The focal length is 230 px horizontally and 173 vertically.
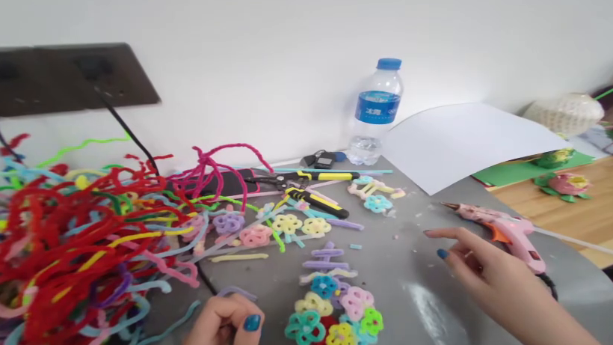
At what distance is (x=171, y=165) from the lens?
41.4cm

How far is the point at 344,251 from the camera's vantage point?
300 millimetres

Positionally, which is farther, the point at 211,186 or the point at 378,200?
the point at 211,186

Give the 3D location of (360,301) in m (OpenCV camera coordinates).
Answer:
(0.057, 0.182, 0.239)

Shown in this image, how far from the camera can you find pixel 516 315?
0.585 feet

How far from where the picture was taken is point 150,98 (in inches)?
11.97

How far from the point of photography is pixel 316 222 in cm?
33.3

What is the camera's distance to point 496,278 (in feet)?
0.657

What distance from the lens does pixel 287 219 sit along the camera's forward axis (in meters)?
0.331

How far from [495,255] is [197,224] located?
344mm

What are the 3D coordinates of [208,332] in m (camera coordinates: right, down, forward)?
(-0.074, 0.161, 0.170)

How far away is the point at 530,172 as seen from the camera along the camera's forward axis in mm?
458

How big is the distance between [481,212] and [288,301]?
0.307 m

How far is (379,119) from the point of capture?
37.0cm

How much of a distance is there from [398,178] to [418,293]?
0.776 feet

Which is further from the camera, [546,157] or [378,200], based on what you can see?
[546,157]

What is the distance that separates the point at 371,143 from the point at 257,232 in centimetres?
31.4

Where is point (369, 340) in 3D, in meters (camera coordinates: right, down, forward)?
(0.063, 0.220, 0.221)

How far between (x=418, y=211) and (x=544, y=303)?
19.0 cm

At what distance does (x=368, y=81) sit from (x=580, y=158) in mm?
506
